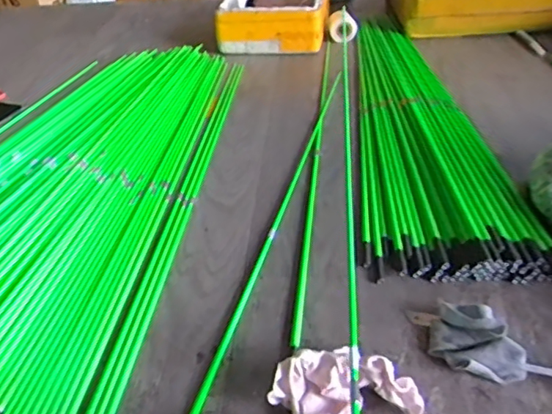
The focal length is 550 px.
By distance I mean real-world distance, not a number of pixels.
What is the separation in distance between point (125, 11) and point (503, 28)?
0.828 metres

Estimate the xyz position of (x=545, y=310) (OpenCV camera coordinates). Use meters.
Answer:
(0.265, 0.102, 0.574)

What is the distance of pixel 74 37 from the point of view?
4.117 ft

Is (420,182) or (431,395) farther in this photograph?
(420,182)

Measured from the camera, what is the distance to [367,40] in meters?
1.101

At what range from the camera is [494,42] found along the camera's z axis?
1057mm

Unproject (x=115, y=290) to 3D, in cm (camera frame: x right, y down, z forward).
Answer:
(-19.0, 9.8, 63.8)

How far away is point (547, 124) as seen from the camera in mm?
923

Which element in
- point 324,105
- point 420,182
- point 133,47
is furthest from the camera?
point 133,47

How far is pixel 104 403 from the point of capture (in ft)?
1.685

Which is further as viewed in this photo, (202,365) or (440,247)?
(440,247)

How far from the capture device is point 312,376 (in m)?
0.497

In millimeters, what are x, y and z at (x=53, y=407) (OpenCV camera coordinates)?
(-209, 187, 505)

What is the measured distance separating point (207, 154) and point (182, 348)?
365 millimetres

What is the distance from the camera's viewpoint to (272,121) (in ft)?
2.978

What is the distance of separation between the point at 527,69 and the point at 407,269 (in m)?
0.538

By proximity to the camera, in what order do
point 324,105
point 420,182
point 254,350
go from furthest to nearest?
point 324,105, point 420,182, point 254,350

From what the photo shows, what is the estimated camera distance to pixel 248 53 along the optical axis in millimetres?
1136

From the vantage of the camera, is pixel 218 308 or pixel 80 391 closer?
pixel 80 391

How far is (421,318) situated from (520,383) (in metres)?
0.104

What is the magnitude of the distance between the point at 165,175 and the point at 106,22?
638 millimetres

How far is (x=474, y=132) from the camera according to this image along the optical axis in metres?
0.775

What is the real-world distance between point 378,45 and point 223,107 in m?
0.338
